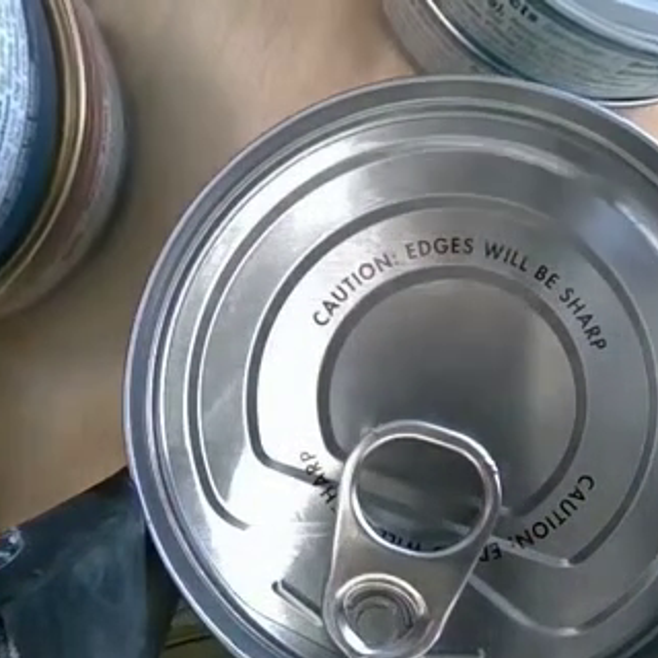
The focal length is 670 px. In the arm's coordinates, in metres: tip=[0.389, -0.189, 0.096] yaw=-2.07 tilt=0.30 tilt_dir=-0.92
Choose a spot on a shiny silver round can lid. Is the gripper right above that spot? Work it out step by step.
Shiny silver round can lid: pixel (453, 401)
Going straight down, the gripper lands at: (454, 484)
Error right in the picture ~ -0.004 m
Error up in the picture ~ 0.016 m
Picture right, in the arm's axes = (cos(yaw), sin(yaw)) = (cos(-2.07), sin(-2.07)) = (-0.479, -0.878)
Picture up, in the arm's axes = (-sin(yaw), cos(yaw)) = (0.878, -0.479)
Move = error right * picture right + error up * picture up = -0.004 * (-0.479, -0.878) + 0.016 * (0.878, -0.479) = (0.016, -0.004) m
Target = tip + move = (0.389, -0.189) + (0.016, -0.004) = (0.405, -0.193) m
Length of the move = sqrt(0.016**2 + (-0.004)**2) = 0.016 m
Lined up (within 0.02 m)? 0.016 < 0.02, so yes
